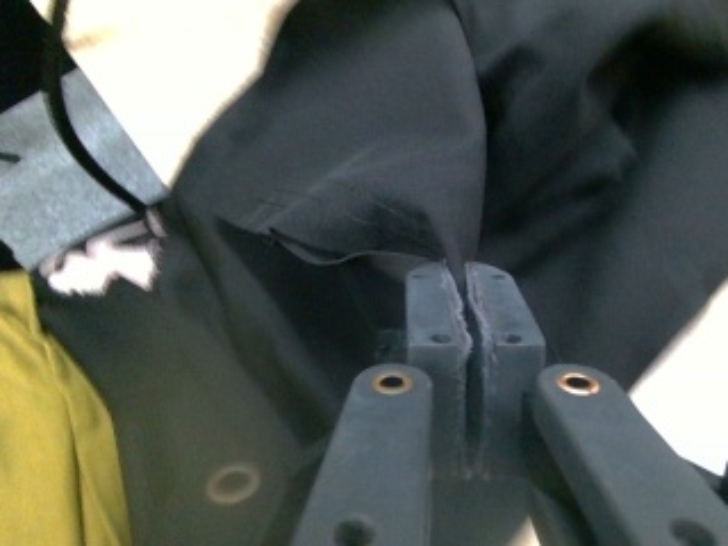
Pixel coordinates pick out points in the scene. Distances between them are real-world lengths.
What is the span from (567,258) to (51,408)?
0.231 meters

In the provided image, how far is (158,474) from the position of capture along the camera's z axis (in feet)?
0.696

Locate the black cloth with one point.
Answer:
[385, 126]

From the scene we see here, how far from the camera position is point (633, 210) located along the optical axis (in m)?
0.182

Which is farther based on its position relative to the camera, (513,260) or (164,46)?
(164,46)

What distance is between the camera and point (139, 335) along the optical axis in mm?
252

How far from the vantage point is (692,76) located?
19.2cm

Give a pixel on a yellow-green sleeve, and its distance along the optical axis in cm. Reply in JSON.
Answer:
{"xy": [10, 422], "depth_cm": 22.6}

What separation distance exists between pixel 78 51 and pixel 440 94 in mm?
259

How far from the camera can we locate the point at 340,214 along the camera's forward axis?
0.534 feet

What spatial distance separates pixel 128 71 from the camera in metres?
0.295

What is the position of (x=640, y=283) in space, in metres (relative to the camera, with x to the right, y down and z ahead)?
(0.102, 0.004, 0.173)

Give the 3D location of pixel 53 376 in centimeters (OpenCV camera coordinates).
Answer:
(-14.3, 4.8, 24.3)

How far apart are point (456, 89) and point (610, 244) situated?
0.269ft

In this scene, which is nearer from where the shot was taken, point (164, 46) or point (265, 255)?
point (265, 255)

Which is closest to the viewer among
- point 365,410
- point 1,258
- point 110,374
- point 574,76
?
point 365,410

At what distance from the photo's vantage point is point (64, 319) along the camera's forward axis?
271 mm

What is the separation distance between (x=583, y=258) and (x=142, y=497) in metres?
0.201

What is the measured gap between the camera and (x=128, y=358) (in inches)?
9.64
